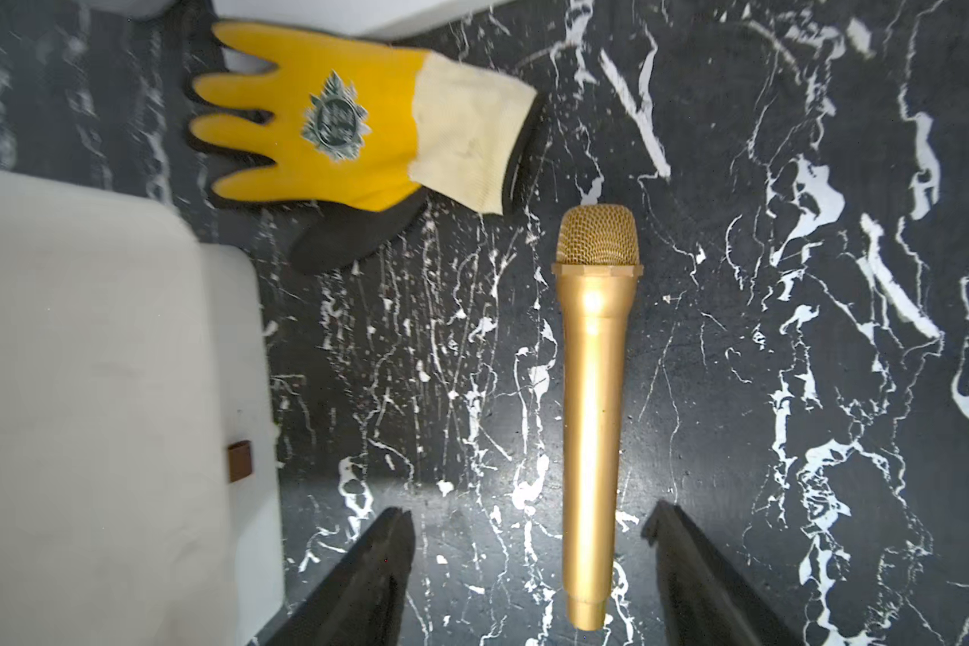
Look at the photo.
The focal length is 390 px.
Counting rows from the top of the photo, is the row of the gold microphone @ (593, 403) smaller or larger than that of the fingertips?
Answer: The row number is smaller for the gold microphone @ (593, 403).
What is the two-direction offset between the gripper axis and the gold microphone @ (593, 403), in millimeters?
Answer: Go 32 millimeters to the right and 51 millimeters down.
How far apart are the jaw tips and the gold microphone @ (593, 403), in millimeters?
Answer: 121 millimeters.
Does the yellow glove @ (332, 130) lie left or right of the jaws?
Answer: The answer is left.
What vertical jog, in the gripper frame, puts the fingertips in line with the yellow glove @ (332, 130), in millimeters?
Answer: The TCP, moving up or down in the gripper's own frame to center on the yellow glove @ (332, 130), needs to go 73 millimeters up.
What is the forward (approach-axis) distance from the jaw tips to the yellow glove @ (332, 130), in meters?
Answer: It's 0.193 meters.
